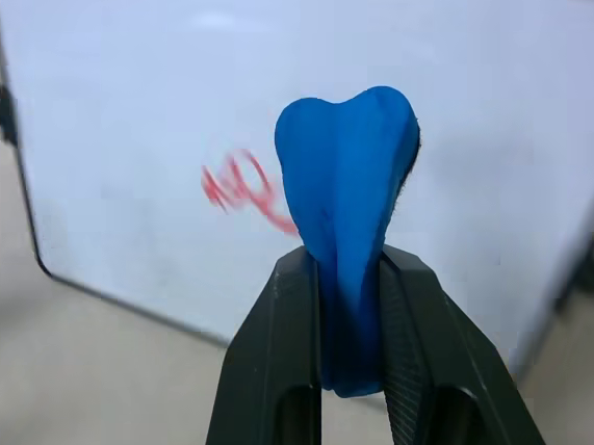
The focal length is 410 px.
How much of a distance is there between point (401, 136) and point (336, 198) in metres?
0.018

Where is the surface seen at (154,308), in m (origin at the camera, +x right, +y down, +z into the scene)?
(-0.090, 0.054, 0.260)

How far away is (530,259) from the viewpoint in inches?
6.47

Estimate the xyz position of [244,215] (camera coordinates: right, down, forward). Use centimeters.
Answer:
(-2.6, -0.3, 20.5)

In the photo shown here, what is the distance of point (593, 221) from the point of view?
0.512 feet

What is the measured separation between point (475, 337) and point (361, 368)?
25mm

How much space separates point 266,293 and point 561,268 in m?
0.146

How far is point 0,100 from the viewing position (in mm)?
223

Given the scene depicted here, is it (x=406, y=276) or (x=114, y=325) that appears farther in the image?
(x=114, y=325)

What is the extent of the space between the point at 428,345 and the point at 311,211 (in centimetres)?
3.6

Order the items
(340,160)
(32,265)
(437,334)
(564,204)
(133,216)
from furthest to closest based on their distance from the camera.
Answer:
(32,265), (133,216), (564,204), (340,160), (437,334)

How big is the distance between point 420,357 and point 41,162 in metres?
0.246

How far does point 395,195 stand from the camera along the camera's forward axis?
0.085 metres

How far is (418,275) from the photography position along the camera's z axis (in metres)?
0.076

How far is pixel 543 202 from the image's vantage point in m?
0.154

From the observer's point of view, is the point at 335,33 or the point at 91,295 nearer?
the point at 335,33

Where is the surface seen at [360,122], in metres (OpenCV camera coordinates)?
(0.013, -0.021, 0.087)

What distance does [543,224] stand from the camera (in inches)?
6.19

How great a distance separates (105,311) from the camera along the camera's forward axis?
0.260 m

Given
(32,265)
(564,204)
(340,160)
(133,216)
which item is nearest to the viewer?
(340,160)

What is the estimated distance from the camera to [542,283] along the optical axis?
0.167 meters

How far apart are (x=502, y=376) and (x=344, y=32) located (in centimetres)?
13.1

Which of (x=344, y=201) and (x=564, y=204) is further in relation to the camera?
(x=564, y=204)
